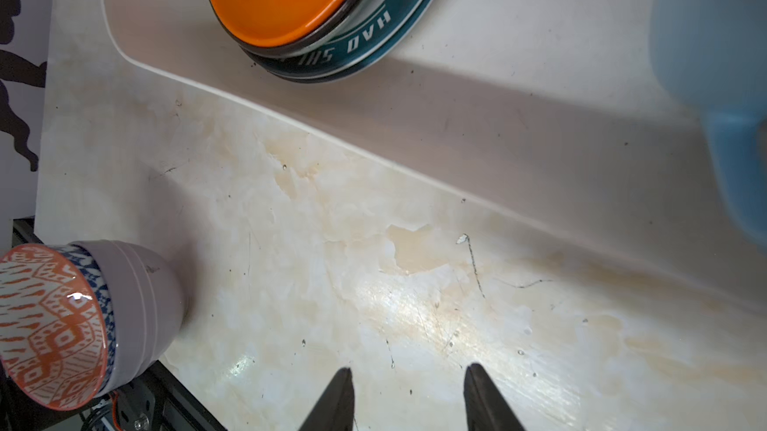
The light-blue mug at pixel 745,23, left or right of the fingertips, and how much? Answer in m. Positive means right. +0.136
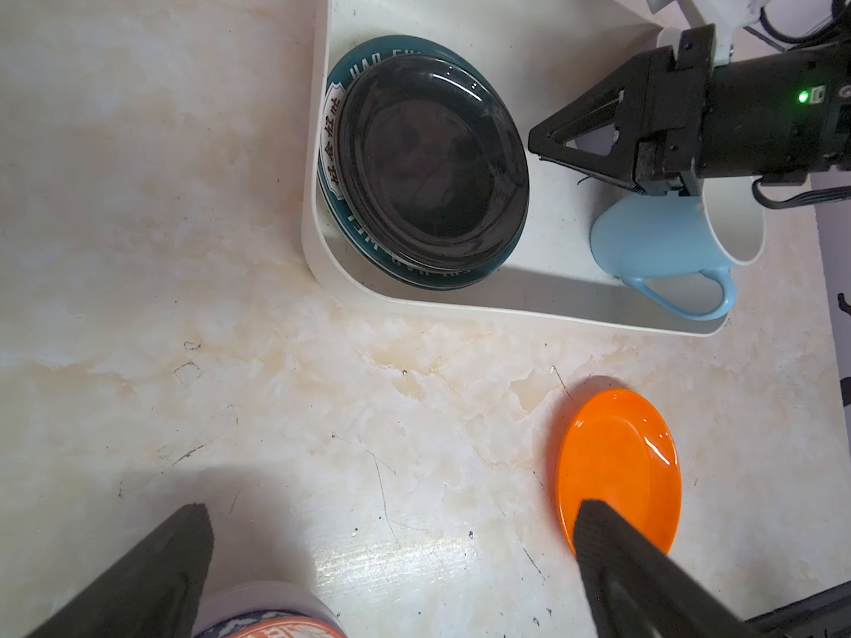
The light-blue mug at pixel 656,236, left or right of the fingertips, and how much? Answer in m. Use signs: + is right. +0.222
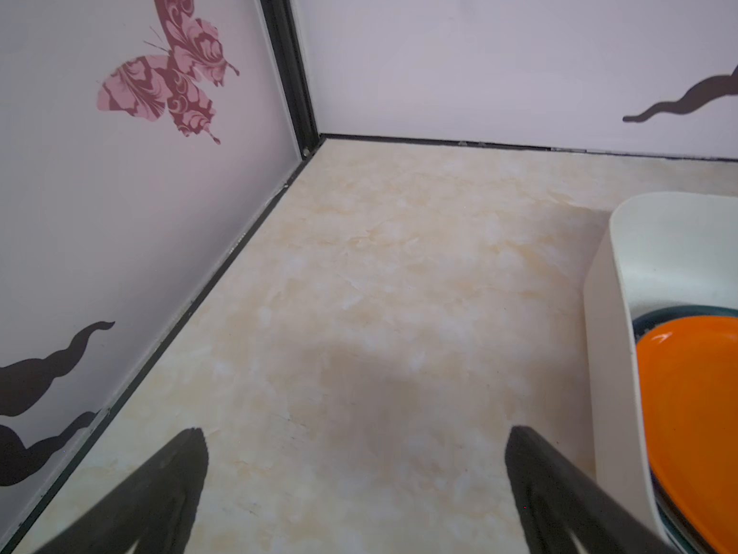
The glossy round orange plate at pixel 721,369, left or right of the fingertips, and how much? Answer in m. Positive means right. +0.238
